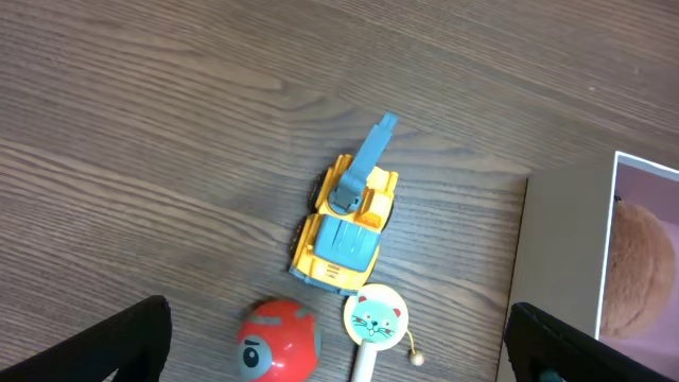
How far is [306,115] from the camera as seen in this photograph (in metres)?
0.307

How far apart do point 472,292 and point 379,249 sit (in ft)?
0.301

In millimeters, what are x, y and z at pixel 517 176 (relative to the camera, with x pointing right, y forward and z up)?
(168, 328, 15)

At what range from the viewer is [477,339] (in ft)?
0.969

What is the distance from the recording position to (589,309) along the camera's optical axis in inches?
9.14

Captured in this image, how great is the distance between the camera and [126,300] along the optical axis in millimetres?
260

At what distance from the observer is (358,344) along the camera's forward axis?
0.884 ft

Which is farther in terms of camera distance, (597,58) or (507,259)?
(597,58)

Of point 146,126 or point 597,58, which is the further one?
point 597,58

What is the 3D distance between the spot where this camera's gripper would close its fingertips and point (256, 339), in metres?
0.149

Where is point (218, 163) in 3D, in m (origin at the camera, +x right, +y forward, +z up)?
(-0.104, 0.288, 0.024)

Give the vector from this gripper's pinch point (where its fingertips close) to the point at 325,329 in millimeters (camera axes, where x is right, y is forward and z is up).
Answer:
(-13, 183, -77)

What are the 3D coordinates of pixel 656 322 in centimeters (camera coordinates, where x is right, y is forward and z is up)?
(22.4, 24.4, -9.3)

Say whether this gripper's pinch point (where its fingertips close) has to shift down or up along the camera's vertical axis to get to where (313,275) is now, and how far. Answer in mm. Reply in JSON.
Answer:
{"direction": "down", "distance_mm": 25}

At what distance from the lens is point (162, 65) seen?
0.296 m

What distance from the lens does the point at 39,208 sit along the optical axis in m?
0.262

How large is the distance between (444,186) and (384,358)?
6.17 inches

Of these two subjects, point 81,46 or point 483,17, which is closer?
point 81,46

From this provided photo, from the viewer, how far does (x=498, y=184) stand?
1.063ft

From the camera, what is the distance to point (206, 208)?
28.0 cm

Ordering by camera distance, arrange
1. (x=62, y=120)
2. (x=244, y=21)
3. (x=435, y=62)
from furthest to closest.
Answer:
(x=435, y=62), (x=244, y=21), (x=62, y=120)

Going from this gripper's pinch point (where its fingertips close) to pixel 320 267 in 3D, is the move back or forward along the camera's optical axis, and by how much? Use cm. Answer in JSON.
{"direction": "forward", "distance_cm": 14.6}

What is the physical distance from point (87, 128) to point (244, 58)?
0.462 ft

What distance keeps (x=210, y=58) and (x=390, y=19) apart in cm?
17.6

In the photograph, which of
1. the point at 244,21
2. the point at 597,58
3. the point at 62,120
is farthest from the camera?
the point at 597,58

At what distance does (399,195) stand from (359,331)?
0.119 meters

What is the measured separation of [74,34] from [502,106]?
39.1 cm
